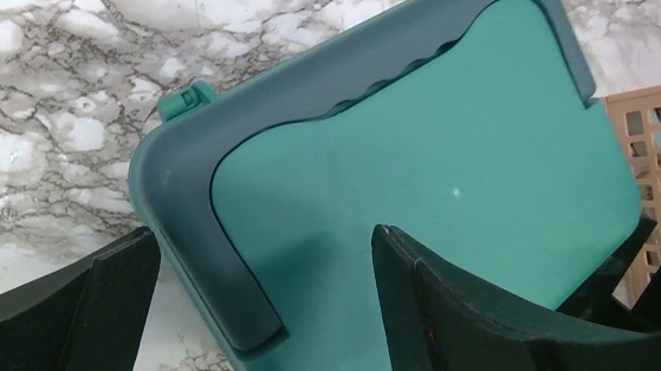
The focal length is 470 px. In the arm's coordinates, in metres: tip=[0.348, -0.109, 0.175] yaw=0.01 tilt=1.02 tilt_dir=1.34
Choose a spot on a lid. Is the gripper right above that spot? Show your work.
Lid: pixel (444, 122)
Going straight down, the gripper lands at: (258, 235)
Gap right in the image ~ 0.076 m
Gap up in the image ~ 0.044 m
Image right, in the arm's axes = (cos(yaw), sin(yaw)) = (cos(0.01), sin(0.01)) = (1.000, 0.010)
Image up, in the arm's axes = (-sin(yaw), cos(yaw)) = (-0.010, 1.000)
Move = gap right * image right + gap up * image up = 0.076 * (1.000, 0.010) + 0.044 * (-0.010, 1.000) = (0.076, 0.045) m
New position = tip + move = (0.348, -0.109) + (0.076, 0.045) = (0.424, -0.064) m
Distance to move = sqrt(0.076**2 + 0.045**2) = 0.088 m
Lined up (within 0.02 m)? 0.088 >= 0.02, so no
